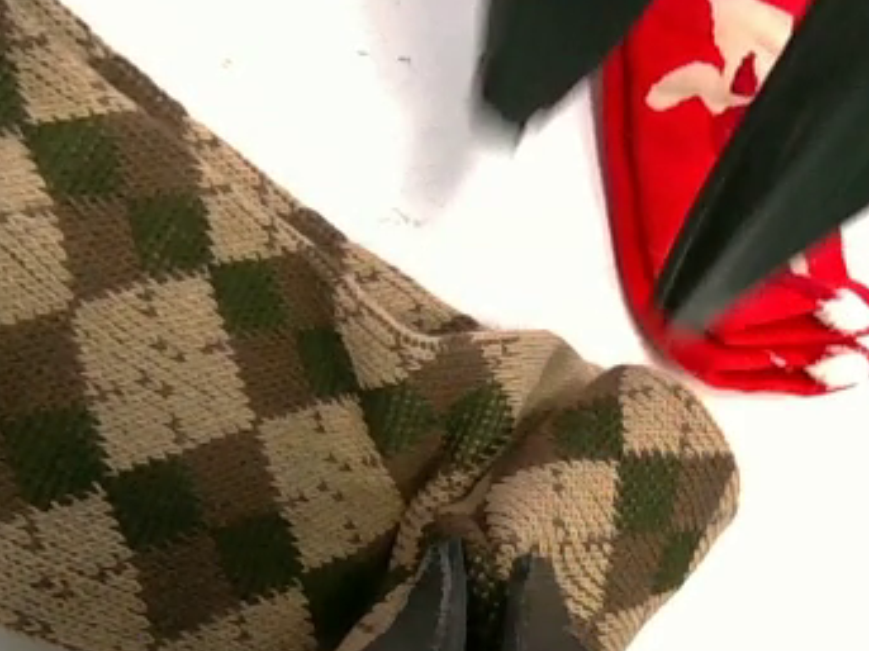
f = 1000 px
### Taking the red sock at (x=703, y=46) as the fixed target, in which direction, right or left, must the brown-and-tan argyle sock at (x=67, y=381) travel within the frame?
Right.

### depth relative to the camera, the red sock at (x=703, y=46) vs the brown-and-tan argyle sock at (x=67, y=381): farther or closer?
Farther.

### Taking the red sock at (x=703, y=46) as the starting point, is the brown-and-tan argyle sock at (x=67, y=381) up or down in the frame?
Down.

